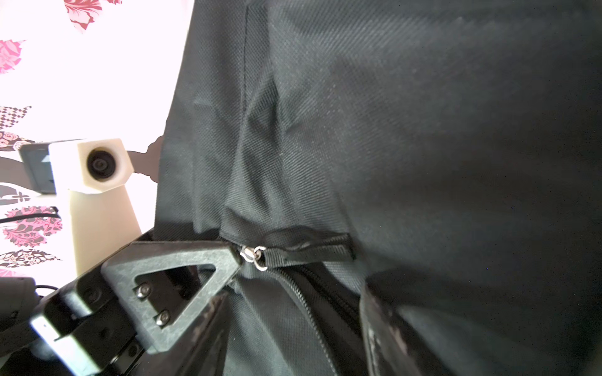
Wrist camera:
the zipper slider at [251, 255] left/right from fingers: 0.026 m left
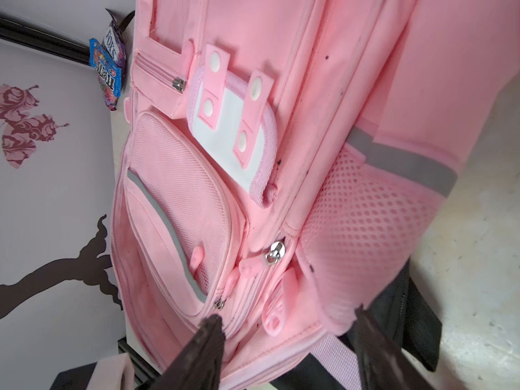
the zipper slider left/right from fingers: 0.011 m left
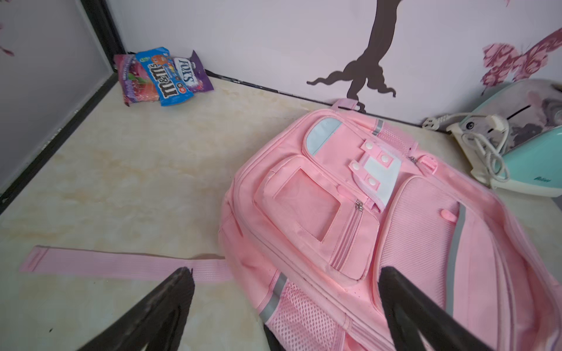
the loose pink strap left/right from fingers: 0.201 m left
